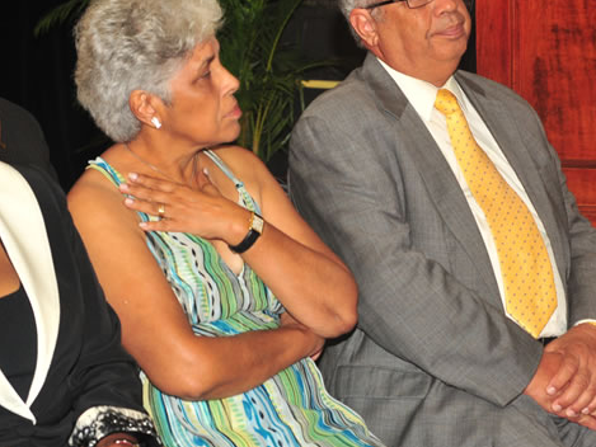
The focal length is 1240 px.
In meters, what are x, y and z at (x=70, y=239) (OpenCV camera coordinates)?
(-0.41, 0.03, 2.24)

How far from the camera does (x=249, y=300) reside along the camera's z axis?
8.08 feet

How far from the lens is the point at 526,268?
104 inches

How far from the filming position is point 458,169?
2682 millimetres

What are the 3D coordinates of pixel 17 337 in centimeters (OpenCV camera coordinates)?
(-47, 19, 207)

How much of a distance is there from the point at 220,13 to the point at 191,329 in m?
0.66

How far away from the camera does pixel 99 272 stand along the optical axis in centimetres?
227

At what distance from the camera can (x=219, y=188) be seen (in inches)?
102

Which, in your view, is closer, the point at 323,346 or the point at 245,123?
the point at 323,346

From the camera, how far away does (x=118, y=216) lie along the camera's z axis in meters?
2.32

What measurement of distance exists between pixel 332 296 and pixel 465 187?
0.45m

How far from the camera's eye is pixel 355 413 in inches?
97.6

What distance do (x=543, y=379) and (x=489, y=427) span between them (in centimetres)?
17

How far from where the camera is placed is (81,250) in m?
2.25

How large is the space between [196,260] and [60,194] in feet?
0.93

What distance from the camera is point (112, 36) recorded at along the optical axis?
94.9 inches

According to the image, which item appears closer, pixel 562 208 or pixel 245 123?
pixel 562 208

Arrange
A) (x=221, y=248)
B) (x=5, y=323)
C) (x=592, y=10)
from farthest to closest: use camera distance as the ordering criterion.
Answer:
1. (x=592, y=10)
2. (x=221, y=248)
3. (x=5, y=323)

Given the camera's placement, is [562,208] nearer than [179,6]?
No

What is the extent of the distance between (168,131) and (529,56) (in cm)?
321

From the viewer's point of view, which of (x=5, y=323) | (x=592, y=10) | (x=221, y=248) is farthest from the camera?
(x=592, y=10)

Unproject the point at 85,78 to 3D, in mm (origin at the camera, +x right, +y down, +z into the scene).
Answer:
(-419, -287, 2472)

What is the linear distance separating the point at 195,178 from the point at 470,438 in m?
0.77
